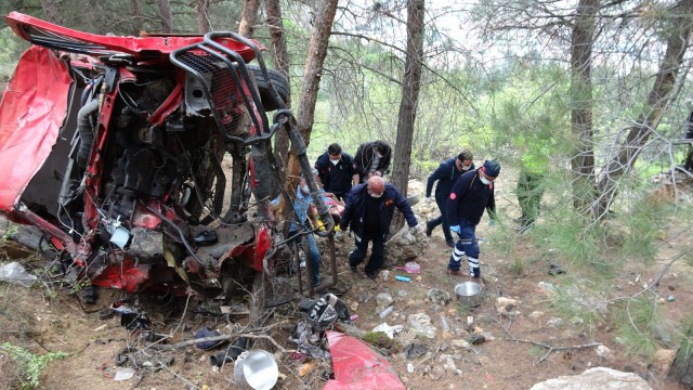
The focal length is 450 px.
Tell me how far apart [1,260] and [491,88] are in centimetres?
560

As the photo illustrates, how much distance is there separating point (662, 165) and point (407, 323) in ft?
8.59

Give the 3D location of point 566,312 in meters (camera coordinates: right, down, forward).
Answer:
(1.73, 0.92, 3.54)

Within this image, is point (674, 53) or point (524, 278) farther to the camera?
point (524, 278)

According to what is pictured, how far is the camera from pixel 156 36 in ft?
11.9

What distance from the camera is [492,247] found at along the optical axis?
15.0 feet

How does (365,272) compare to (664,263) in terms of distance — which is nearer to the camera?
(664,263)

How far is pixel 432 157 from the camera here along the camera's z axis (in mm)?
12570

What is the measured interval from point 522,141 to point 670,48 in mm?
1308

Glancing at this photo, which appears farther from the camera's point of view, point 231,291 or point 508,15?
point 508,15

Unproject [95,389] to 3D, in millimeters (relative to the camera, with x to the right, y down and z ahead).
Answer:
(-1727, 1339, 3104)

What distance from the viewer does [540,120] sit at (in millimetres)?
4090

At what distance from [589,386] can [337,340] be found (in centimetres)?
188

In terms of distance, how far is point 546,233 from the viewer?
11.5ft

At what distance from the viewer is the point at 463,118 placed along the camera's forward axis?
623 cm

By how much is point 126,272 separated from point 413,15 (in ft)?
14.7

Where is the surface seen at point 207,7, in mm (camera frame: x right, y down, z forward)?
(-2159, -2915, 6988)

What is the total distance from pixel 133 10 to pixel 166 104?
652 centimetres

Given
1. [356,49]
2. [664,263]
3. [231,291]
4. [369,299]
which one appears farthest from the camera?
[356,49]

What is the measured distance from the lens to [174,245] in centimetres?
388

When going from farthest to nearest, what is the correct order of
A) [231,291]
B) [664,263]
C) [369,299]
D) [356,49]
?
[356,49] > [369,299] > [231,291] > [664,263]

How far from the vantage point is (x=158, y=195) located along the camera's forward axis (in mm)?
4078

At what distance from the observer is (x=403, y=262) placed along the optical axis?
5.90 metres
